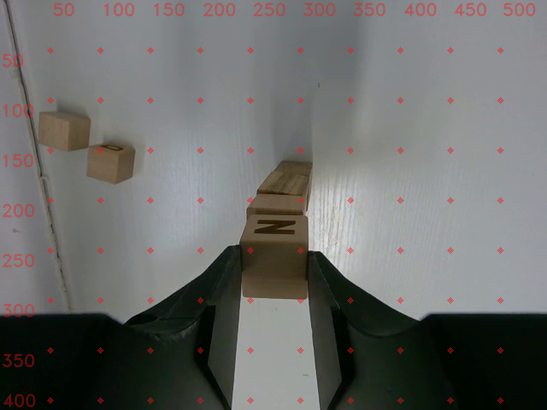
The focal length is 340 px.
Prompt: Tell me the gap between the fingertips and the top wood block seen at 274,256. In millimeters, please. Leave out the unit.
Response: 5

